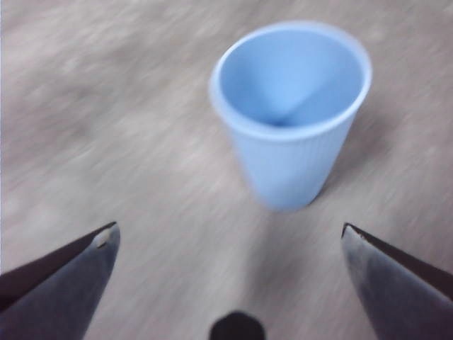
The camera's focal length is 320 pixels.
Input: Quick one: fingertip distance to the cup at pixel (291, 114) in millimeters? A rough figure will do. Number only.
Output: 118
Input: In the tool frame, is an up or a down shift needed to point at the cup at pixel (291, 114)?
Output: up
